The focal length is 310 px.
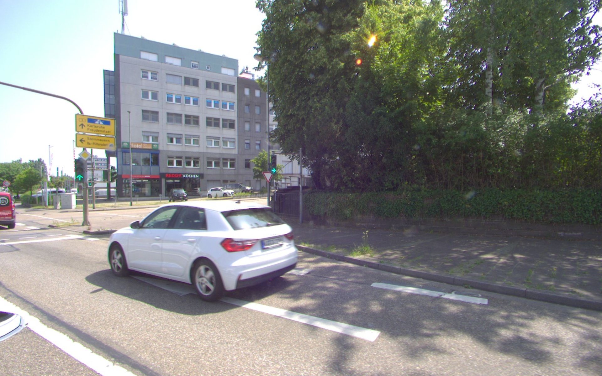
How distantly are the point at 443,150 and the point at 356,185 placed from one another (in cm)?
387

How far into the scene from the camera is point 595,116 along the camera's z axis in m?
8.15

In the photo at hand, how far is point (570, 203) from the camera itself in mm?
8467

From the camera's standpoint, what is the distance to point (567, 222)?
8479 mm

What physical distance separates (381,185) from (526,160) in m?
4.82

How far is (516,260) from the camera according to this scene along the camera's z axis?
21.1 feet

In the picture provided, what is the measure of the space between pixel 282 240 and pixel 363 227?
7.43 metres

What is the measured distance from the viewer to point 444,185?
11.4 metres

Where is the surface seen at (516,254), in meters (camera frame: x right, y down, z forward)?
(4.86, 1.32, 6.94)

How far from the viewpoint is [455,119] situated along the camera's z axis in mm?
10868

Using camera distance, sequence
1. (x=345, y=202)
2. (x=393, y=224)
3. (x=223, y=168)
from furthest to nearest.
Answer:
(x=223, y=168)
(x=345, y=202)
(x=393, y=224)

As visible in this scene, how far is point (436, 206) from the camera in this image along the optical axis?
10.3 meters

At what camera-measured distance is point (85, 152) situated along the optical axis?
52.5 feet

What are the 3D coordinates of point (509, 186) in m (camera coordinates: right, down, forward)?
(6.43, -0.21, 9.52)

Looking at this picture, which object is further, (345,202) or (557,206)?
(345,202)

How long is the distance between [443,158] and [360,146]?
10.0 feet

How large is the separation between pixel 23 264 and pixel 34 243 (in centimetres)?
393

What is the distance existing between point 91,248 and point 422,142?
34.9 feet

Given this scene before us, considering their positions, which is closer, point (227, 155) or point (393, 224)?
point (393, 224)

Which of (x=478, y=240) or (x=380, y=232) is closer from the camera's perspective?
(x=478, y=240)

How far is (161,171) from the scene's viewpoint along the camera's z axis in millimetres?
47225

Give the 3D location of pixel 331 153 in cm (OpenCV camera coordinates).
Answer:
(131, -169, 1351)

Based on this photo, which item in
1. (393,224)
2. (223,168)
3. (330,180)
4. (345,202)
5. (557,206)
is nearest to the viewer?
(557,206)
